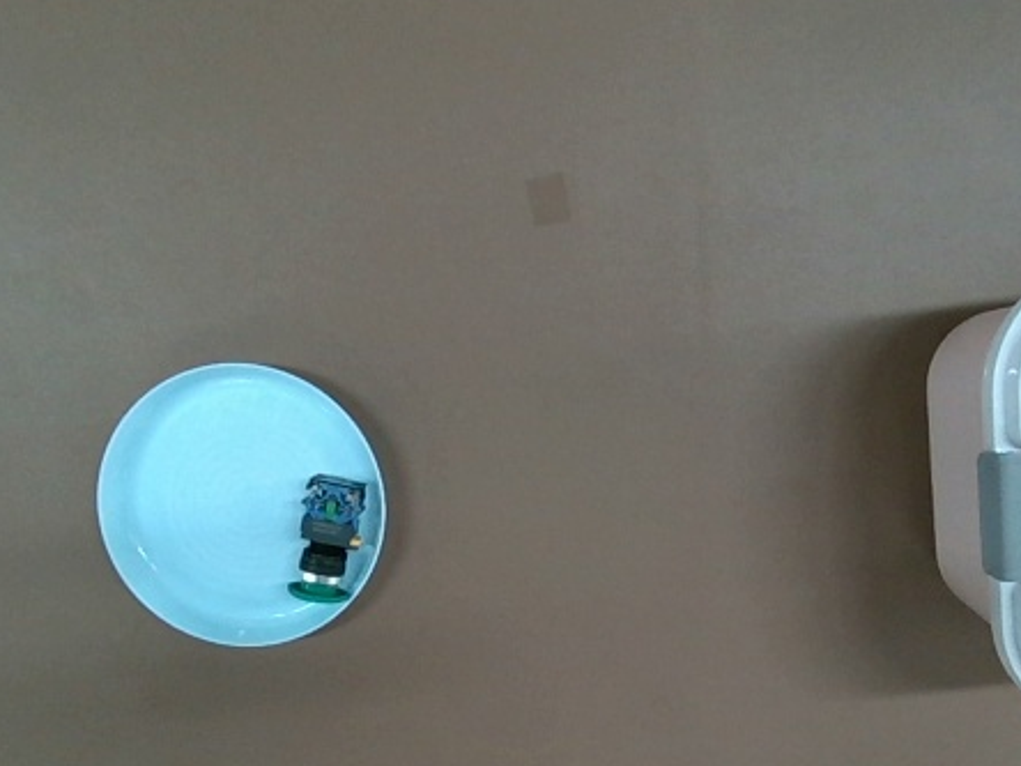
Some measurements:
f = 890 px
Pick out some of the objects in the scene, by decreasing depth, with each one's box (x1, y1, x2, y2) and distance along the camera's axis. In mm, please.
- light blue plate: [97, 363, 386, 646]; 581 mm
- small toy figure: [287, 474, 366, 603]; 558 mm

